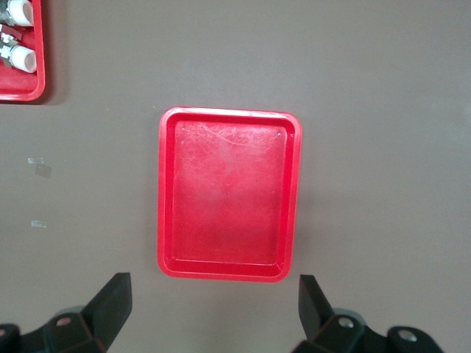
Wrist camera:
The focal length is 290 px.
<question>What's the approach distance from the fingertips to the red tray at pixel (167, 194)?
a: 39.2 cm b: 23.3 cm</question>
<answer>a</answer>
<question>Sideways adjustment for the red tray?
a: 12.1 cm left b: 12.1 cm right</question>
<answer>a</answer>
